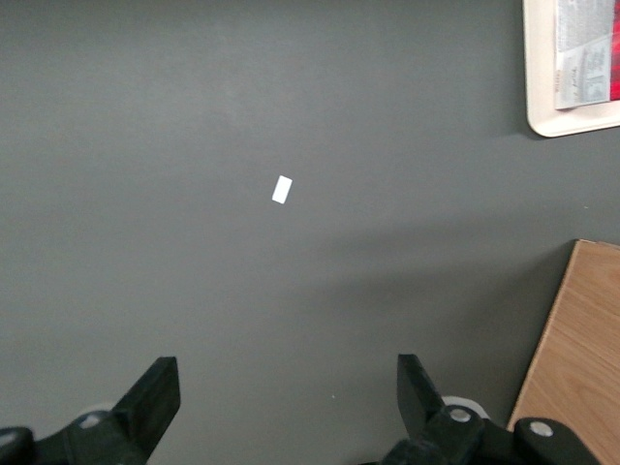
How far does the camera sit from the tray at [571, 121]? Tell me briefly. Its depth is about 52.0 centimeters.
Estimate depth: the box at [584, 54]. Tell me briefly. Somewhere near 49.9 centimeters.
Give me the direct distance from pixel [239, 216] to the tray at [571, 121]. Tell me briefly. That's roughly 48.8 centimeters.
Depth estimate for pixel [402, 35], please. Tell me briefly. The camera is 49.8 centimeters from pixel [402, 35].
Guess how far pixel [239, 216] is from the lens. Tell me briefly. Depth: 55.8 centimeters.
Give the depth of pixel [161, 46] relative to the camera. Tell me briefly. The camera is 50.3 centimeters from pixel [161, 46].
Estimate the camera's range to pixel [452, 361]. Tell me briefly. Looks like 61.5 centimeters.
